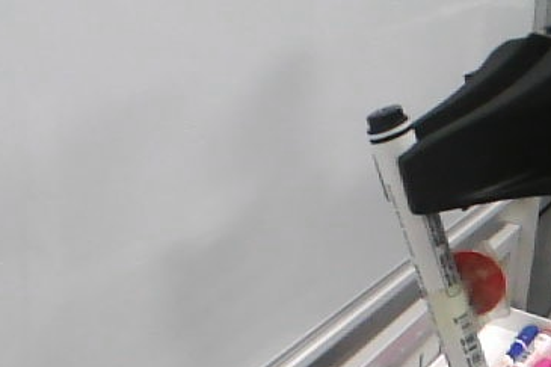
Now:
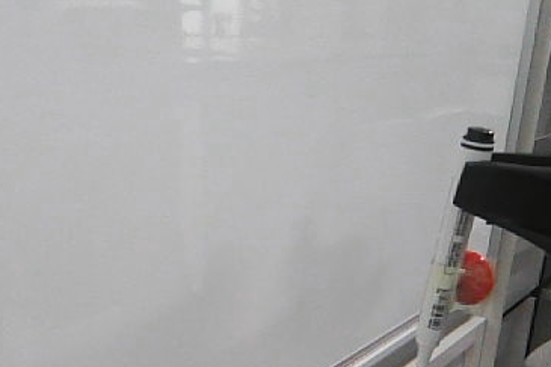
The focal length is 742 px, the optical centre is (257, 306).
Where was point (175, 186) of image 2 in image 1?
[190, 113]
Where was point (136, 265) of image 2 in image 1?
[157, 200]
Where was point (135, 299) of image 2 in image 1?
[159, 237]
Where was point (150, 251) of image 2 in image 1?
[170, 185]
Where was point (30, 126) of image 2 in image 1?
[31, 59]
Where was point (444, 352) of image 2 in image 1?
hidden
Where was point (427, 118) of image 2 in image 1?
[450, 16]
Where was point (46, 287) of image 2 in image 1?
[66, 232]
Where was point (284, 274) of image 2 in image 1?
[310, 197]
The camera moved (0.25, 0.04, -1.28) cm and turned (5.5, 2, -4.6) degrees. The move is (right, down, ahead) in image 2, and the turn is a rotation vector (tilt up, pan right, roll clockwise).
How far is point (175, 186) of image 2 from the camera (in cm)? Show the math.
In image 1: (190, 113)
Lens distortion: small
With the camera's turn undone = (190, 113) rotated by (-5.5, -2, 4.6) degrees = (178, 181)
Shift in y = 181 - 186 = -5 px, too small to triangulate
Depth: about 33.8 cm
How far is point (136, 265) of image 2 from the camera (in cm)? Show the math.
In image 1: (157, 200)
Lens distortion: small
With the camera's turn undone = (157, 200) rotated by (-5.5, -2, 4.6) degrees = (138, 263)
Shift in x = 138 - 136 = 2 px, too small to triangulate
Depth: about 33.0 cm
